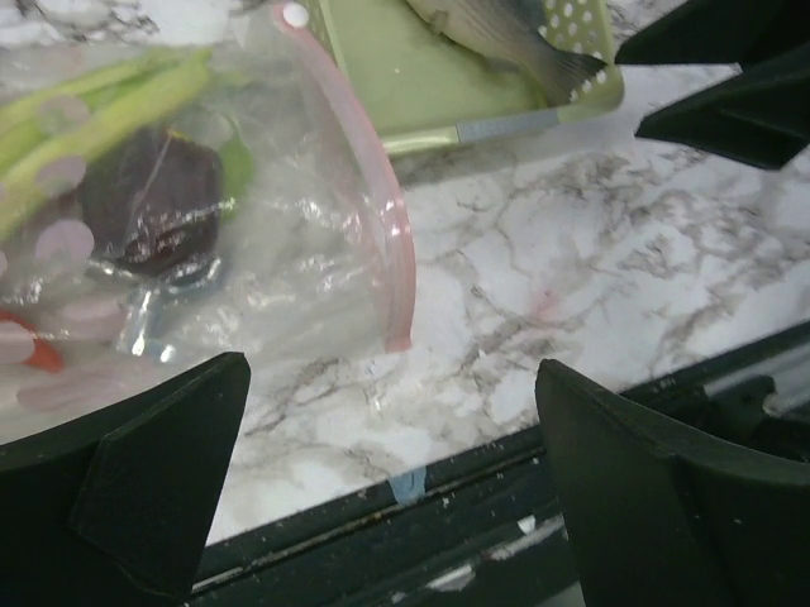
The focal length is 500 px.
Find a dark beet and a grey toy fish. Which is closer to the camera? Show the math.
Dark beet: at (149, 199), depth ≈ 24.1 cm
Grey toy fish: at (496, 28), depth ≈ 37.0 cm
Depths: 24.1 < 37.0
Closer: dark beet
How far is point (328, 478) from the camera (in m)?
0.368
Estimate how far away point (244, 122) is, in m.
0.315
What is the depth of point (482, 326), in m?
0.413
